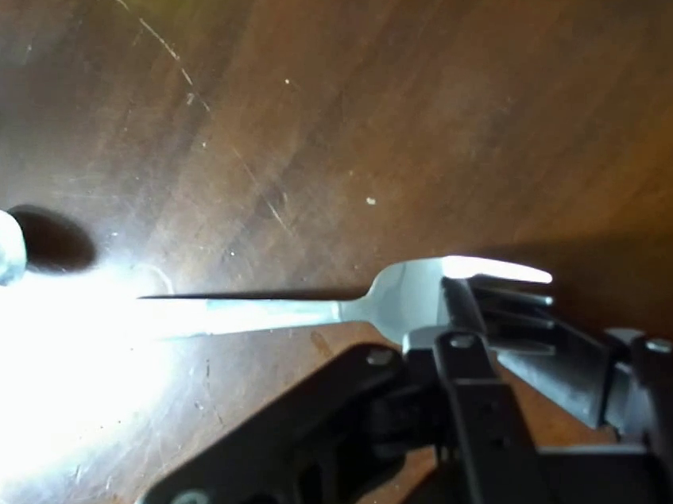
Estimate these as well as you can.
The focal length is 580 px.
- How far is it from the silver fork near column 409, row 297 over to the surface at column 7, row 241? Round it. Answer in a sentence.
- I get 20 centimeters.
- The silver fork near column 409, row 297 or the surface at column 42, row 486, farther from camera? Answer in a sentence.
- The surface at column 42, row 486, it's more distant.
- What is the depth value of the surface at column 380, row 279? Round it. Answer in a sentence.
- I'd estimate 19 centimeters.
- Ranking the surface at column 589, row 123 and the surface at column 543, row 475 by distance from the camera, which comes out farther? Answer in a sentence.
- I think the surface at column 589, row 123.
